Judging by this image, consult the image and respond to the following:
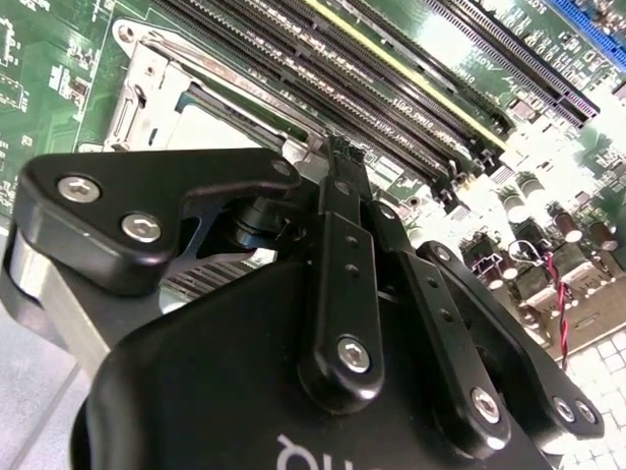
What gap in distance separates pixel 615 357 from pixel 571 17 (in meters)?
0.123

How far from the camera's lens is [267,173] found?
11.3 cm

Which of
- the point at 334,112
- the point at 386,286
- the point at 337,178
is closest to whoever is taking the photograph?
the point at 386,286

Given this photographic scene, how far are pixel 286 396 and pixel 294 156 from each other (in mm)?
109

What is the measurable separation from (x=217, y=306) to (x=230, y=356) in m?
0.011

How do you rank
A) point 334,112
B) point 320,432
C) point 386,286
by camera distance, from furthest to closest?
point 334,112
point 386,286
point 320,432

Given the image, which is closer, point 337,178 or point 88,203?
point 88,203

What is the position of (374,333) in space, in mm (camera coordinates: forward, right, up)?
(76, 12, -18)

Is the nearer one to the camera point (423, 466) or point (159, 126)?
point (423, 466)

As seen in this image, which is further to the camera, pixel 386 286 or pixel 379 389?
pixel 386 286

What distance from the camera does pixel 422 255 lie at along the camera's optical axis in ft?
0.418

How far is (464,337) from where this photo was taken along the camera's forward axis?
0.291 ft

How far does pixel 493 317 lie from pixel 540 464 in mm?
38

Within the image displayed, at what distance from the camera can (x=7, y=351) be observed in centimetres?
16.5

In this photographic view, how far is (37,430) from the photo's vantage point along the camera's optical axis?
0.154 m

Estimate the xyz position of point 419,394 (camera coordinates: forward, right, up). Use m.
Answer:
(0.078, 0.021, -0.031)

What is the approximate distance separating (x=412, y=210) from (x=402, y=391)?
11.1 centimetres

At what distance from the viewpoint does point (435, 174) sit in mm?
161

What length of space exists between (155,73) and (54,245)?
0.095 meters

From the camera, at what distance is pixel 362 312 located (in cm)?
7.9

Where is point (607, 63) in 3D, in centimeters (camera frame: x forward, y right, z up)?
(13.5, 9.9, 5.8)

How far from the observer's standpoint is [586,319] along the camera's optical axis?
17.0 centimetres

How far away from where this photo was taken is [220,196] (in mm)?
99
